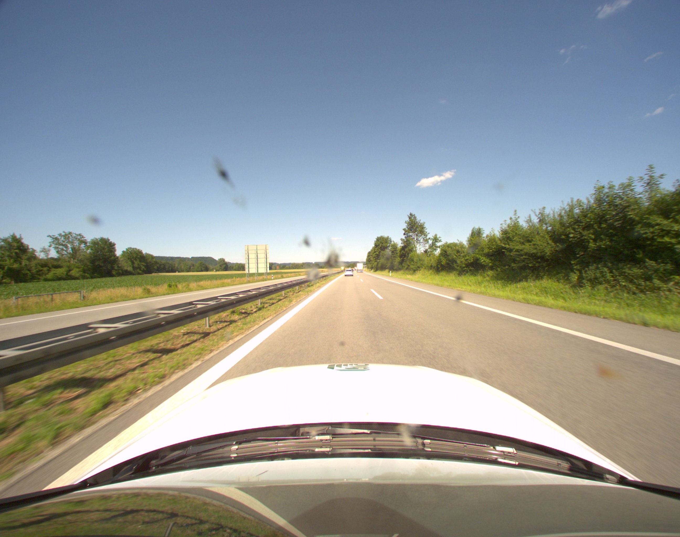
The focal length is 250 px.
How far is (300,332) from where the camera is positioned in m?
6.14

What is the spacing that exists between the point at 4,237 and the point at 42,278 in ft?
44.3

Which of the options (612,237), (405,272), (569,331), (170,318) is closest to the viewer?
(170,318)

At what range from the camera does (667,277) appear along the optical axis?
354 inches

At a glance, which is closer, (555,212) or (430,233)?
(555,212)

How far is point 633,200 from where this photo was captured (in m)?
10.5

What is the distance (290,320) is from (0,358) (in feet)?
17.6

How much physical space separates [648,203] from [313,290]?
16586 mm

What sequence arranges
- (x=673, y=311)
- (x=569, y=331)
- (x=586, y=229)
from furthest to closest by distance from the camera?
1. (x=586, y=229)
2. (x=673, y=311)
3. (x=569, y=331)

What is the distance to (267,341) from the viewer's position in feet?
17.9

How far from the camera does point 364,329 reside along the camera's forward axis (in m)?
6.44

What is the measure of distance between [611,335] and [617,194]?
996 cm

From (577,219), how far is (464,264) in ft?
40.0

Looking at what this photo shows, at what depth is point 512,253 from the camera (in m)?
17.0

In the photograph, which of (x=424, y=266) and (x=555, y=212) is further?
(x=424, y=266)

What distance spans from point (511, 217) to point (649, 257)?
925cm

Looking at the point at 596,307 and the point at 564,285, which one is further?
the point at 564,285

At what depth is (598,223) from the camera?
469 inches

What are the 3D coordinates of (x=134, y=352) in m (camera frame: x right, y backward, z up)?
(-4.06, -4.92, -1.63)

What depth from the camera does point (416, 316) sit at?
26.4ft

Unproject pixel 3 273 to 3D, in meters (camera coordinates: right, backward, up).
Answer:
(-83.23, -62.07, -1.62)

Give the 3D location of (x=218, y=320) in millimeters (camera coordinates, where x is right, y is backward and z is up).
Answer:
(-3937, -7916, -1644)

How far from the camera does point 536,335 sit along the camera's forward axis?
568cm
